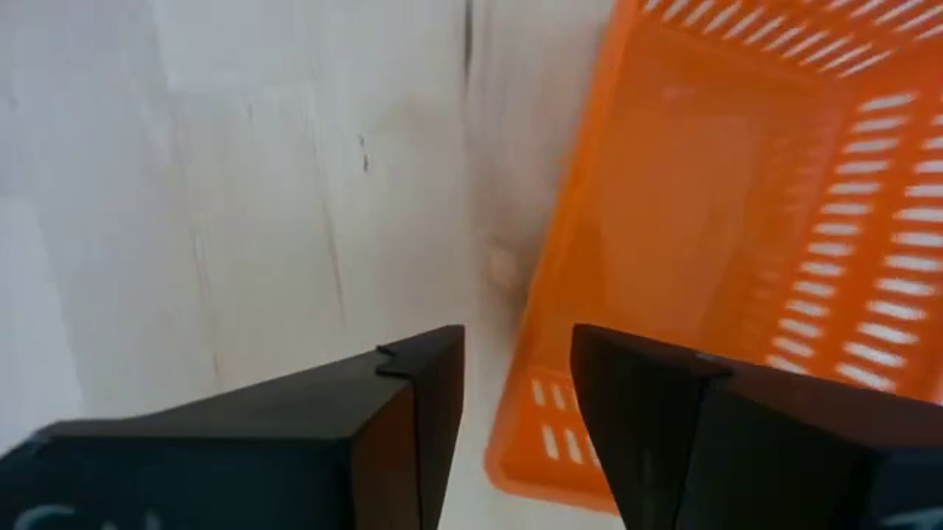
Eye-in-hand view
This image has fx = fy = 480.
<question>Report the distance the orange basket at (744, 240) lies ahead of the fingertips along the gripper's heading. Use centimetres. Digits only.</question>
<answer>6.7</answer>
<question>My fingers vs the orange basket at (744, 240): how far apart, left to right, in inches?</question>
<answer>right 3.4</answer>
